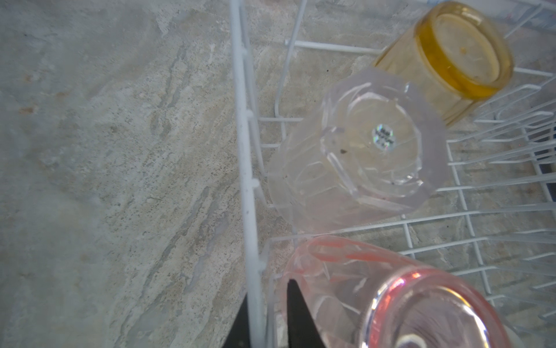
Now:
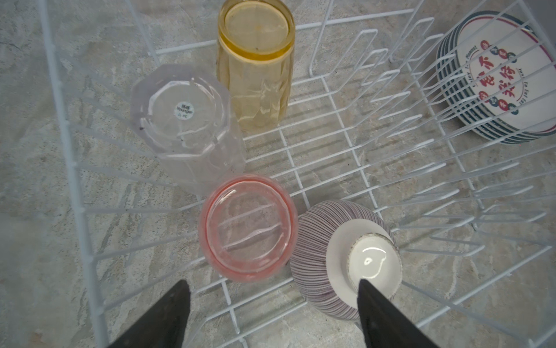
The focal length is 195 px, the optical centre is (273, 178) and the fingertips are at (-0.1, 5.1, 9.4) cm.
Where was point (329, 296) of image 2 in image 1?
out of view
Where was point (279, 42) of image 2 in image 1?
[482, 76]
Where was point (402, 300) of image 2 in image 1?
out of view
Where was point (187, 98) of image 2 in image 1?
[388, 121]
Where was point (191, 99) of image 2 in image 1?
[393, 125]
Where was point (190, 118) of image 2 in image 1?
[389, 150]
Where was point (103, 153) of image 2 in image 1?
[184, 141]
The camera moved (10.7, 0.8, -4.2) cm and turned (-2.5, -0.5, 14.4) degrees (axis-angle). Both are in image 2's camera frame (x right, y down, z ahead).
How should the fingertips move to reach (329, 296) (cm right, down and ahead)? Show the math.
Match in image 1: out of view, so can't triangulate
Depth by eye ≈ 16.5 cm
Right of the camera ≈ 4.7 cm
Down from the camera ≈ 9.4 cm
From the fingertips = (right, down, depth) − fingertips = (4.7, 9.4, 16.5) − (-0.1, 5.1, 9.4) = (4.8, 4.3, 7.1) cm
Between the fingers? no
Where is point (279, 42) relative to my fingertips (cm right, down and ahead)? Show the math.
Match in image 1: (482, 76)
Lens distortion: small
Corrected for the turn = (482, 76) rotated by (2.5, 0.5, -14.4) degrees = (458, 12)
Shift in x = 458 − 279 = 179 px
Pixels from centre = 458 − 273 = 185 px
Depth = (focal length × move right − pixels from centre × move ahead) / shift = (195 × 10.7 − 185 × (-4.2)) / 179 = (2086.5 − (-777)) / 179 = 2863.5 / 179 = 16.0 cm
Right of the camera ≈ 0.5 cm
Down from the camera ≈ -10.5 cm
From the fingertips = (right, down, depth) − fingertips = (0.5, -10.5, 16.0) − (-0.1, 5.1, 9.4) = (0.6, -15.6, 6.6) cm
Between the fingers? no
